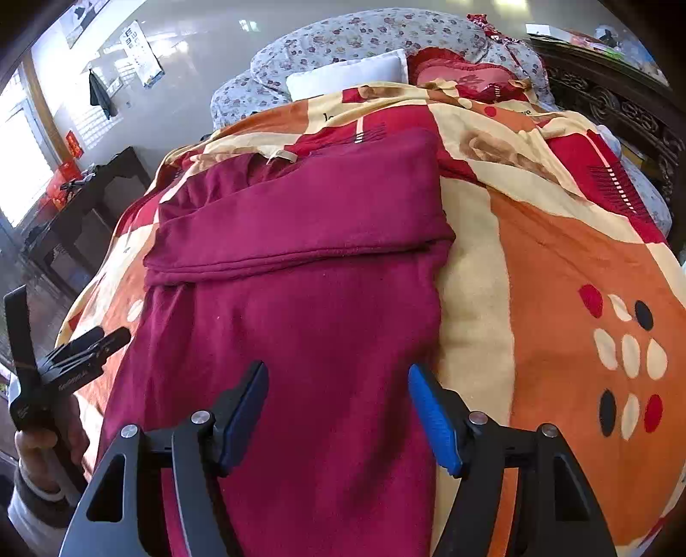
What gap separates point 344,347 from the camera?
17.4 cm

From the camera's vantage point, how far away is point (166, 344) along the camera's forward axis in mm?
218

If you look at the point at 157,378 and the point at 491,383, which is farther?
the point at 157,378

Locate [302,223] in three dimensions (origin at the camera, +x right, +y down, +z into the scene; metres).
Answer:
(-0.032, -0.065, 0.230)

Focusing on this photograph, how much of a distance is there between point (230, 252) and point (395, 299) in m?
0.179

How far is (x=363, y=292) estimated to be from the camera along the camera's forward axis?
0.624 feet

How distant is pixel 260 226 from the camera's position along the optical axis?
252 mm

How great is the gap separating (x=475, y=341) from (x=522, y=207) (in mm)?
149

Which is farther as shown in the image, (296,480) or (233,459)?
(296,480)

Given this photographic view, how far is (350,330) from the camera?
0.179 m

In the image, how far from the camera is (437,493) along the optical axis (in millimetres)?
110

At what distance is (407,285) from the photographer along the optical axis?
179mm

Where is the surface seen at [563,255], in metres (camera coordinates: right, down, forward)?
(0.205, -0.036, 0.172)

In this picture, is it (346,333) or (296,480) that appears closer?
(296,480)

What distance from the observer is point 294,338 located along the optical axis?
0.626 ft

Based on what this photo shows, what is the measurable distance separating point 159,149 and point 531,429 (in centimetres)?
200.4

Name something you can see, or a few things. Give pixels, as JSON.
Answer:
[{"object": "dark wooden table", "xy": [86, 206]}, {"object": "red heart-shaped cushion", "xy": [459, 71]}]

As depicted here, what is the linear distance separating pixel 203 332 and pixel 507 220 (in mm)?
300
